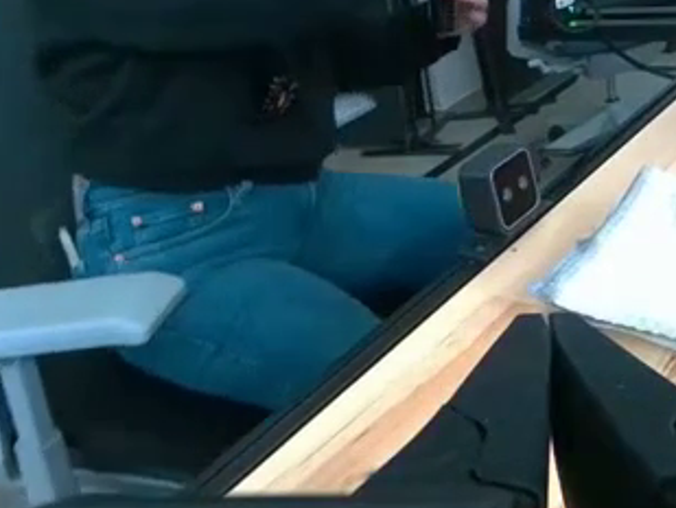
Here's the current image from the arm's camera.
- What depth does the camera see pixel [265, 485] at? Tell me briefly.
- Pixel [265, 485] lies at roughly 314 mm from the camera.
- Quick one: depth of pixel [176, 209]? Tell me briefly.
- The depth of pixel [176, 209] is 690 mm.
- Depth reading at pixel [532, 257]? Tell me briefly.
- Measured from the camera, pixel [532, 257] is 419 mm away.
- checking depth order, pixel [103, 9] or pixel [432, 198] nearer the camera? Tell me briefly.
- Looking at pixel [103, 9] and pixel [432, 198], the camera sits closer to pixel [103, 9].
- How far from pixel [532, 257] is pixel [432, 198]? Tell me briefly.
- Pixel [532, 257] lies at a distance from pixel [432, 198] of about 329 mm.
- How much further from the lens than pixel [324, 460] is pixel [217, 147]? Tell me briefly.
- Seen from the camera, pixel [217, 147] lies further off than pixel [324, 460] by about 368 mm.
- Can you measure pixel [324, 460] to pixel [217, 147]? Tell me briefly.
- The Euclidean distance from pixel [324, 460] to pixel [217, 147] measures 424 mm.
